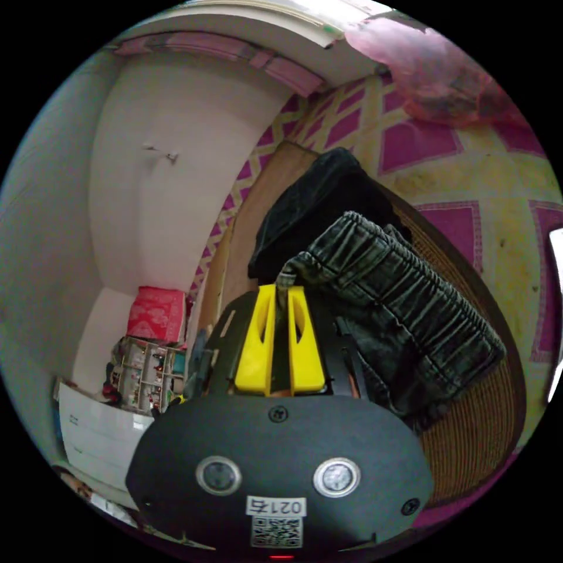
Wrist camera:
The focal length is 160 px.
In the comparison between point <282, 211> and point <302, 226>, the closer to the camera is point <302, 226>.
The camera is separated from point <286, 162> by 92.9 cm.
The z-distance from the camera to point <224, 152> is 142.3 cm.
Straight-line distance, point <302, 226> to point <177, 155>: 210.8 cm.
